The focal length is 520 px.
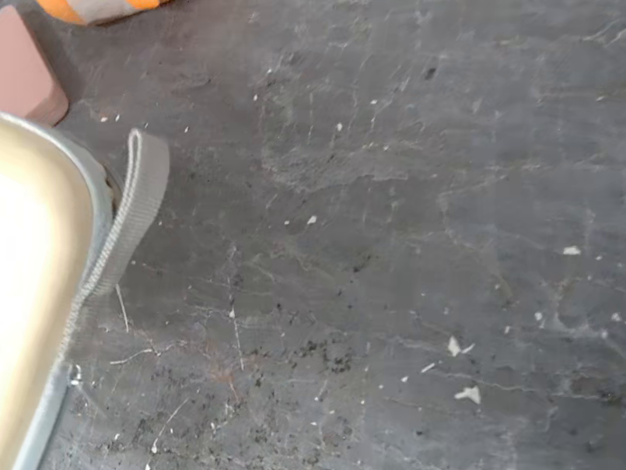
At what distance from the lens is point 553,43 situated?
388 millimetres

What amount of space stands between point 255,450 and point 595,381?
0.172m

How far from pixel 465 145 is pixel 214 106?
18.3 cm

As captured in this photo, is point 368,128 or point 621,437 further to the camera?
point 368,128

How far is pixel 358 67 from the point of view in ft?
1.346

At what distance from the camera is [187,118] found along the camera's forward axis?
1.386 feet

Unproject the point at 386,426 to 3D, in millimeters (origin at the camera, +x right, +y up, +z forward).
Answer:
(37, -98, 295)

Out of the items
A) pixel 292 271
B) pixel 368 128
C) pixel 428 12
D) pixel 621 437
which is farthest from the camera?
pixel 428 12

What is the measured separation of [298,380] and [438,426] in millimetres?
77

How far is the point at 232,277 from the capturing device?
1.152 feet

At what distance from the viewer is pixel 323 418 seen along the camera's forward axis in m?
0.301

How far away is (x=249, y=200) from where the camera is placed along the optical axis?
37.7cm

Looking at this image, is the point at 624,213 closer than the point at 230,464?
No

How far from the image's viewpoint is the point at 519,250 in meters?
0.330

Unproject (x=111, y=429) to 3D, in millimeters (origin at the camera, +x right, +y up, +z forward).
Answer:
(-131, -119, 315)

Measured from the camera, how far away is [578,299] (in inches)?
12.31

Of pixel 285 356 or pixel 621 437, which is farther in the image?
pixel 285 356

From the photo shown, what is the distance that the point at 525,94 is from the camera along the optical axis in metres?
0.374

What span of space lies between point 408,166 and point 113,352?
0.227 m

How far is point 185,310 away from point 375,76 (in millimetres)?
204

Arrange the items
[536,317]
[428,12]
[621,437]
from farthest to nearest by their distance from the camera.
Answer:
1. [428,12]
2. [536,317]
3. [621,437]

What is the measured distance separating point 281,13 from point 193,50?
7.7 centimetres

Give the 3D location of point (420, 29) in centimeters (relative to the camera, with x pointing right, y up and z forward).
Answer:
(6.7, 13.2, 41.5)
